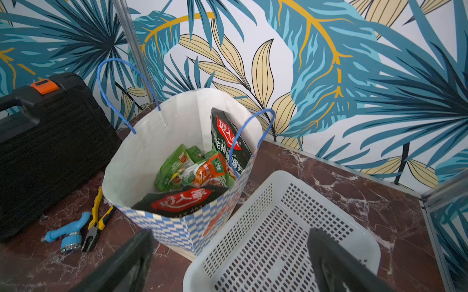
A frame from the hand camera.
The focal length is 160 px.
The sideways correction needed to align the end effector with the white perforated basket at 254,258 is 6.0 cm right.
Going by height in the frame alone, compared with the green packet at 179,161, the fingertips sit lower.
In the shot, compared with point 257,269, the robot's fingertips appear higher.
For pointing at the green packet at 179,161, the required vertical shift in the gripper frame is down.
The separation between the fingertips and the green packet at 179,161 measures 39.4 cm.
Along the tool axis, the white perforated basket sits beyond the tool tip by 19.0 cm.
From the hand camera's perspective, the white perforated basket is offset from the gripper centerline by 34.0 cm down.
